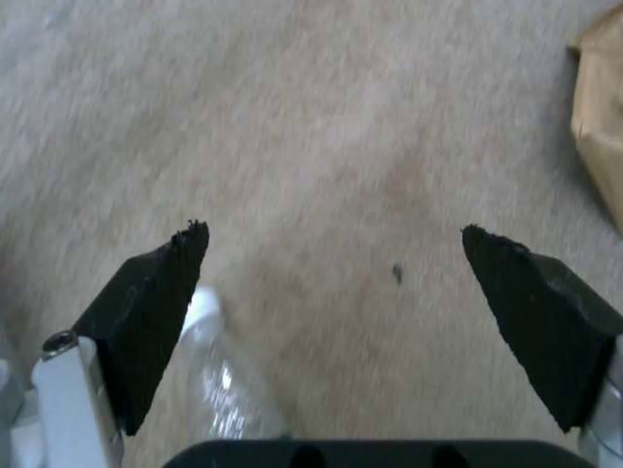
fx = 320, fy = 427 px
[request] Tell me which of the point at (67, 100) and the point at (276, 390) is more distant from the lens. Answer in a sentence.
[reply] Between the point at (67, 100) and the point at (276, 390), the one lying at greater depth is the point at (67, 100).
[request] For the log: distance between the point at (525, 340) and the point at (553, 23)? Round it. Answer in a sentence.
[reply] The point at (525, 340) and the point at (553, 23) sit about 32 cm from each other.
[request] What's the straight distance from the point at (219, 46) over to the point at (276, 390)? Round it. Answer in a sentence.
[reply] The estimated distance from the point at (276, 390) to the point at (219, 46) is 27 cm.
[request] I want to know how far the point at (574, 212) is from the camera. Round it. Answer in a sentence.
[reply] The z-distance from the camera to the point at (574, 212) is 26 cm.
